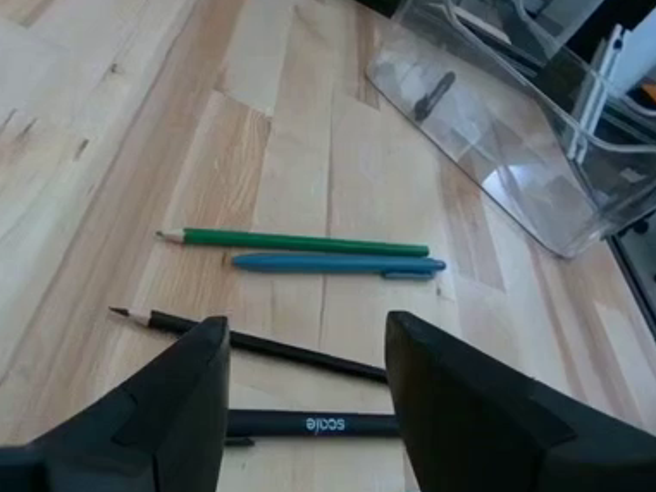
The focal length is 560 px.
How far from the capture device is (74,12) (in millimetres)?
335

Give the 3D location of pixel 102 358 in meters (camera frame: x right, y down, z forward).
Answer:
(-0.086, 0.043, 0.203)

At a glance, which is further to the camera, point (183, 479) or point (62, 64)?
point (62, 64)

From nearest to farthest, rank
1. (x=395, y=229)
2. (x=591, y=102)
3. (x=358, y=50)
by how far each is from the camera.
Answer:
(x=395, y=229), (x=358, y=50), (x=591, y=102)

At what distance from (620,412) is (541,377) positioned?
0.203ft

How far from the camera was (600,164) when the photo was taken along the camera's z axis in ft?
1.36

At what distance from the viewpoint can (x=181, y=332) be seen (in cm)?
22.7

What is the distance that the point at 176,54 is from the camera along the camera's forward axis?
36.5 cm

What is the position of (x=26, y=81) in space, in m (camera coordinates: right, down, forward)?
(-0.159, -0.087, 0.274)

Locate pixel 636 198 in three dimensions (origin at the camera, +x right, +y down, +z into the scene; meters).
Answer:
(0.210, -0.033, 0.413)

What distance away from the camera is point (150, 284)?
236 mm

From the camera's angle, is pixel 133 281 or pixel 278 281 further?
pixel 278 281

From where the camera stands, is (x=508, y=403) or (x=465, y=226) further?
(x=465, y=226)

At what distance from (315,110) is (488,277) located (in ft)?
0.55

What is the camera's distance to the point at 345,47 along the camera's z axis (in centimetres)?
51.9

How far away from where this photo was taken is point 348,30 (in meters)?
0.55

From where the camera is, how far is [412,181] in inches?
16.49

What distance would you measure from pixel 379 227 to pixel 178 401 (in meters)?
0.29

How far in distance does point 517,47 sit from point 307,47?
27.8 centimetres

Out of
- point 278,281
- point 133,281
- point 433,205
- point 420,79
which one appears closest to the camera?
point 133,281

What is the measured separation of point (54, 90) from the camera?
0.28 meters

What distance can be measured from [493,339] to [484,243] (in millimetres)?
92

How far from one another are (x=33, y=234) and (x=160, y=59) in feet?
0.58
